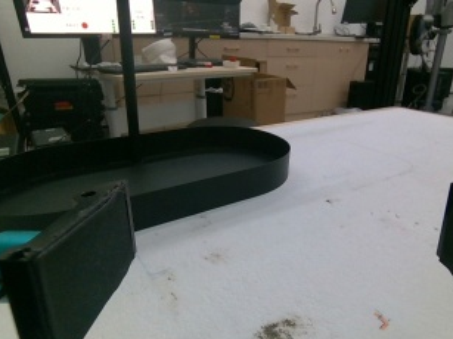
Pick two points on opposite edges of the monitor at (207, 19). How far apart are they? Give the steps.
Actual size: about 49.9 cm
Edge pixels: (155, 19), (239, 19)
Apparent size = 239 - 155 = 84 px
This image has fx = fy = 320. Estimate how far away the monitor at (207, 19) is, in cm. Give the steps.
Distance from the camera = focal length * actual size / apparent size = 320 * 49.9 / 84 = 190.1 cm
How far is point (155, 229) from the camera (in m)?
0.249
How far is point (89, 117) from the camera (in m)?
2.527
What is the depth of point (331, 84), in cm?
330.2
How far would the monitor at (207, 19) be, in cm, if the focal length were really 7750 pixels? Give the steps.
Distance from the camera = focal length * actual size / apparent size = 7750 * 49.9 / 84 = 4603.9 cm
